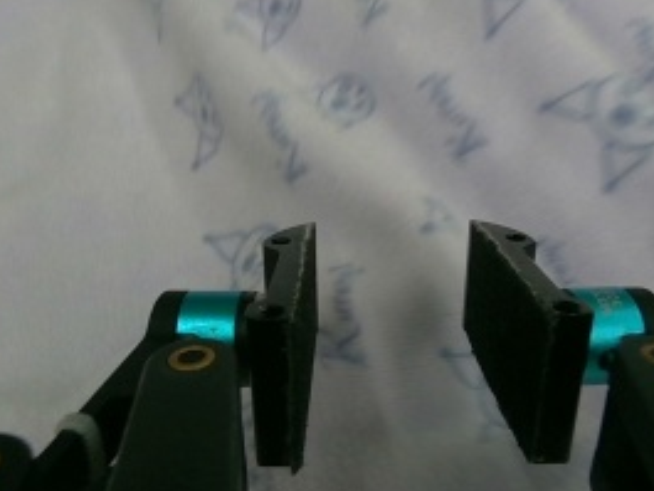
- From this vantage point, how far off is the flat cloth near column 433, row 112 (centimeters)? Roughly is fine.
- 17 cm, roughly.
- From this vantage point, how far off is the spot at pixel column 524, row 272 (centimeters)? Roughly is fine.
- 8 cm, roughly.
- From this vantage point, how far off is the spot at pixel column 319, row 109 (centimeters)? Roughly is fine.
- 18 cm, roughly.
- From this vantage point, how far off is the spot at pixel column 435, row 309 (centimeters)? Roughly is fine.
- 14 cm, roughly.
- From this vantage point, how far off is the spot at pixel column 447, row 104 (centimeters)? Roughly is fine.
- 18 cm, roughly.
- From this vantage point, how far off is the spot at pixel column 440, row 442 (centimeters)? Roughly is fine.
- 13 cm, roughly.
